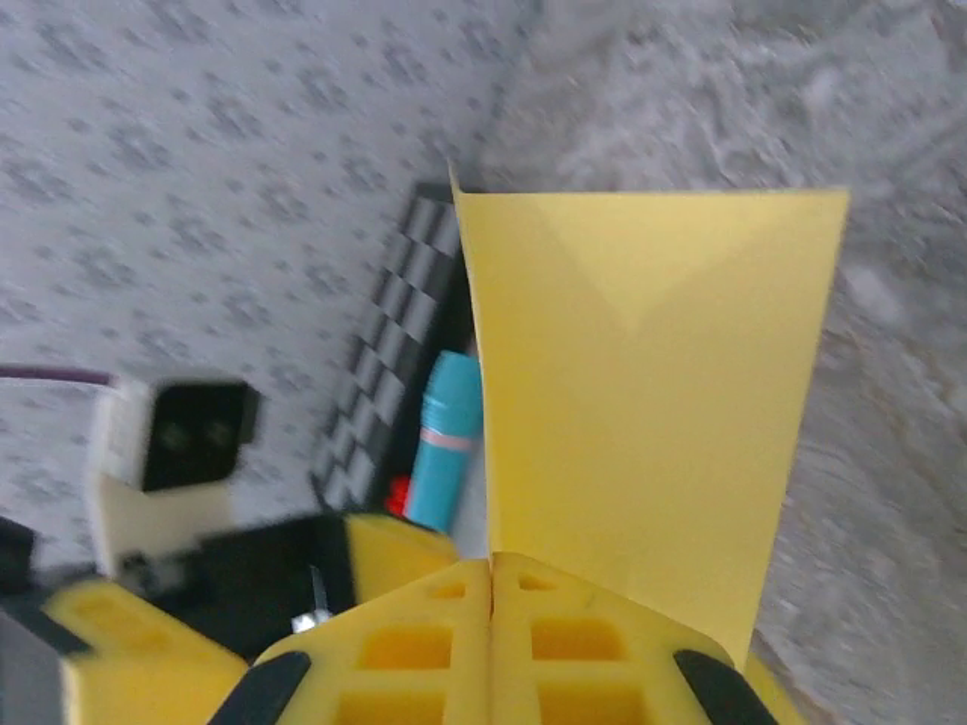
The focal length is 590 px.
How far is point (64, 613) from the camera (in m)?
0.15
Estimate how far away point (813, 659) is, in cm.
21.7
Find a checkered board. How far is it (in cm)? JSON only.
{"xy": [425, 260], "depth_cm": 54.5}
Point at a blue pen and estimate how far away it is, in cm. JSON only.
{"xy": [455, 391], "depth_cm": 44.0}
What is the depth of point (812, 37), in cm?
29.0
